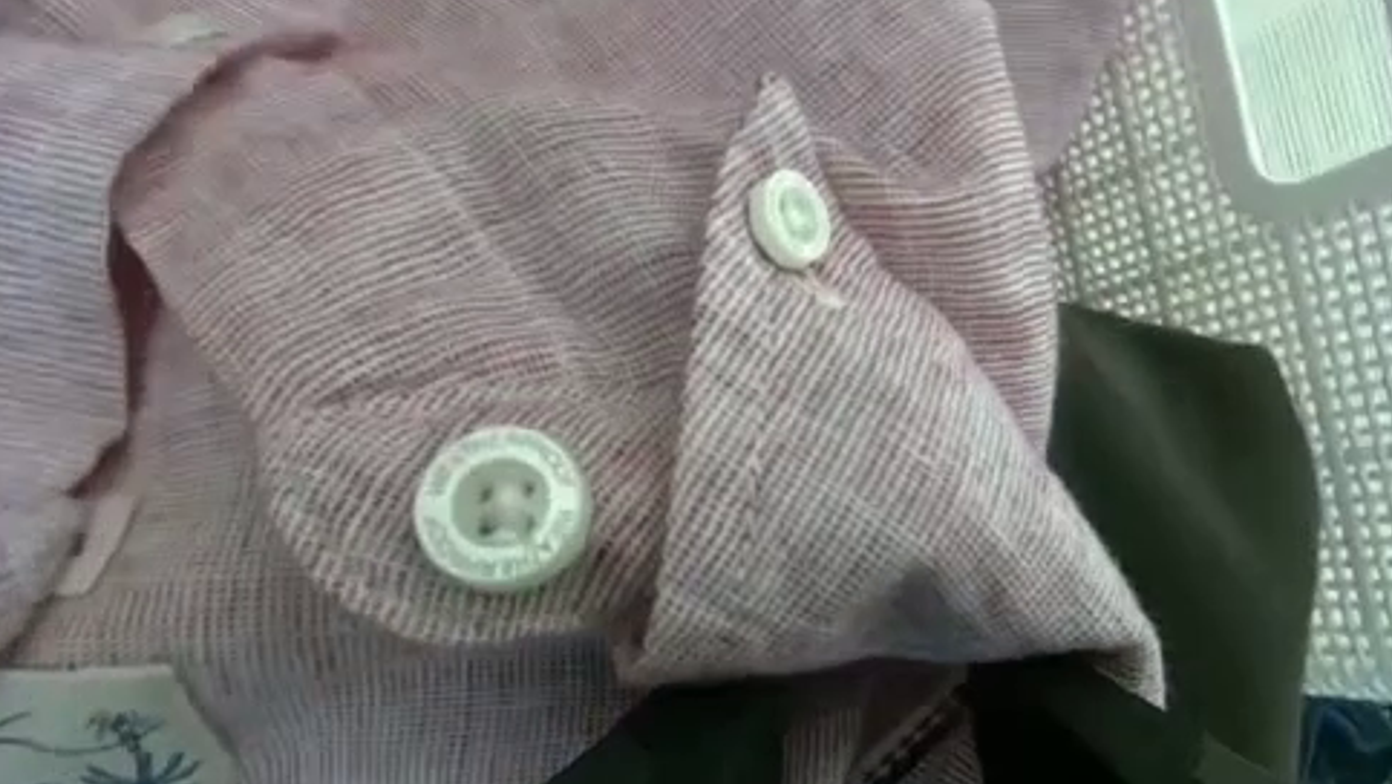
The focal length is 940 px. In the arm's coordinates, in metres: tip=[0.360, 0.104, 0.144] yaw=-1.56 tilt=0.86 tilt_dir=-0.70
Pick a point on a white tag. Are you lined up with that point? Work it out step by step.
White tag: at (59, 756)
Spot straight below the gripper: (886, 651)
Error right in the picture ~ -0.076 m
Error up in the picture ~ -0.012 m
Picture right, in the arm's axes = (cos(yaw), sin(yaw)) = (cos(-1.56), sin(-1.56)) = (0.011, -1.000)
Picture up, in the arm's axes = (-sin(yaw), cos(yaw)) = (1.000, 0.011)
Move = error right * picture right + error up * picture up = -0.076 * (0.011, -1.000) + (-0.012) * (1.000, 0.011) = (-0.013, 0.076) m
Goal = tip + move = (0.360, 0.104) + (-0.013, 0.076) = (0.347, 0.180) m
Distance to move = sqrt((-0.013)**2 + 0.076**2) = 0.077 m
Lined up (within 0.02 m)? 0.077 >= 0.02, so no
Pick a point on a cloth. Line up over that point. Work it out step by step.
Cloth: at (289, 240)
Spot straight below the gripper: (886, 651)
Error right in the picture ~ -0.067 m
Error up in the picture ~ 0.033 m
Picture right, in the arm's axes = (cos(yaw), sin(yaw)) = (cos(-1.56), sin(-1.56)) = (0.011, -1.000)
Picture up, in the arm's axes = (-sin(yaw), cos(yaw)) = (1.000, 0.011)
Move = error right * picture right + error up * picture up = -0.067 * (0.011, -1.000) + 0.033 * (1.000, 0.011) = (0.032, 0.067) m
Goal = tip + move = (0.360, 0.104) + (0.032, 0.067) = (0.392, 0.171) m
Distance to move = sqrt(0.032**2 + 0.067**2) = 0.074 m
Already lined up (within 0.02 m)? 0.074 >= 0.02, so no
